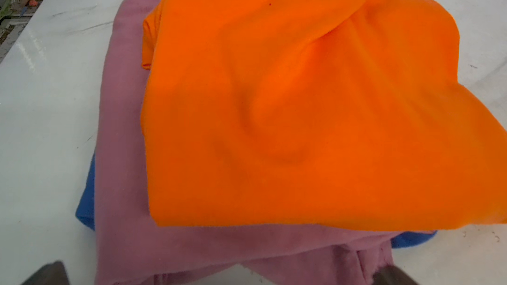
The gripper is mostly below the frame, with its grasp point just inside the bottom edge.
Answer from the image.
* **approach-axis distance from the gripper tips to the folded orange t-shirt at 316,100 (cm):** 6.6
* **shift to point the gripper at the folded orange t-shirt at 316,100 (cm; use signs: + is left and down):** -4.2, -2.5
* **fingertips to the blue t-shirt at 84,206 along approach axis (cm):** 7.2
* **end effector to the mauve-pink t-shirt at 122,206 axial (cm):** 5.0
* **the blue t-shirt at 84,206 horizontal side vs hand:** left
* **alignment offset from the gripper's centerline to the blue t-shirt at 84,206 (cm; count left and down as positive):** 7.8, 4.0
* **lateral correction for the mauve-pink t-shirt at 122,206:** left
